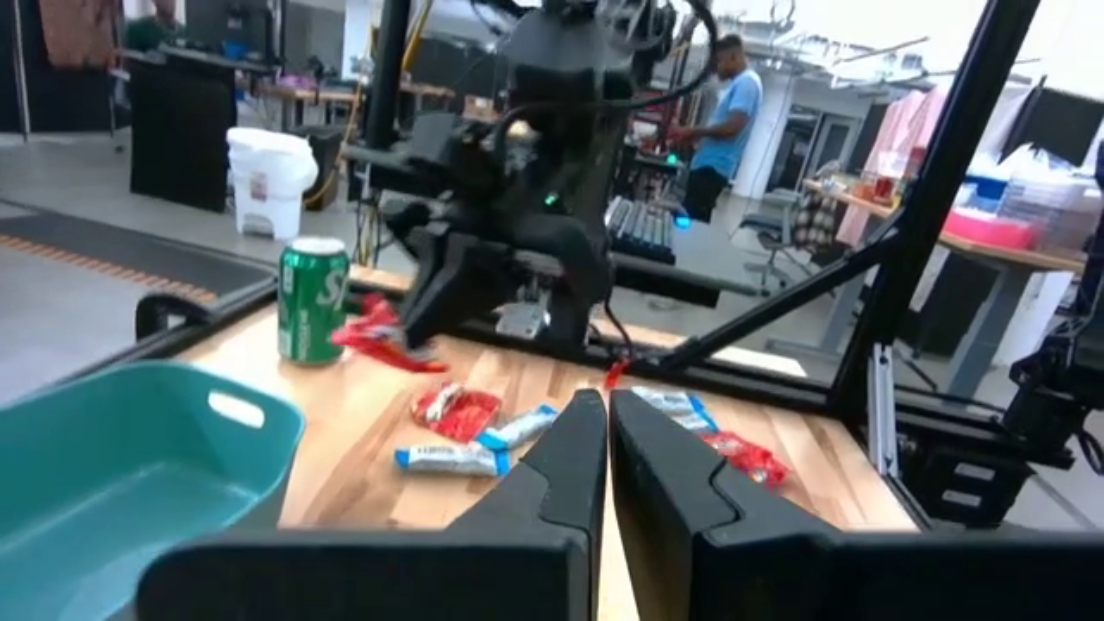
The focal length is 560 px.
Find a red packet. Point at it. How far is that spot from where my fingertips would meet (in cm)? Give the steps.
Where the fingertips would meet: pixel (608, 413), depth ≈ 11.0 cm
Red packet: pixel (454, 411), depth ≈ 53.9 cm
Ahead = object depth - fingertip depth = 53.9 - 11.0 = 42.9 cm
Right of the fingertips ≈ -10.9 cm
Down from the fingertips ≈ 7.3 cm
Distance = √(ahead² + right² + down²) = √(42.9² + (-10.9)² + 7.3²) = 44.9 cm
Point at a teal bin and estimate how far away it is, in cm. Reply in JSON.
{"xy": [147, 451], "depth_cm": 38.5}
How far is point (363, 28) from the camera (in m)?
4.16
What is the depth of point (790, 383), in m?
0.73
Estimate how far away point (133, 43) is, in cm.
381.4
